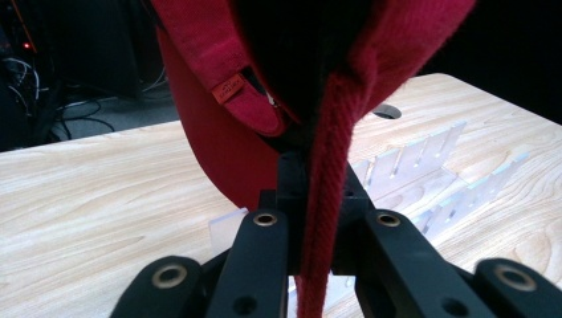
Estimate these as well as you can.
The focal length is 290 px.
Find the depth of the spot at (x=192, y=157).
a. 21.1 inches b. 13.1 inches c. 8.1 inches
b.
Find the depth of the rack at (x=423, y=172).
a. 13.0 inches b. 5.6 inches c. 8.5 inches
a.
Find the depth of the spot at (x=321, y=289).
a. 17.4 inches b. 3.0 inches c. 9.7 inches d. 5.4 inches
b.
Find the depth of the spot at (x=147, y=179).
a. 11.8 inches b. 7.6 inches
a.
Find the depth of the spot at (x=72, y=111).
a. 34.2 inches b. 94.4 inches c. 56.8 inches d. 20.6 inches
c.
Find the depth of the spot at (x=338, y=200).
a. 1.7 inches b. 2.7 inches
b.
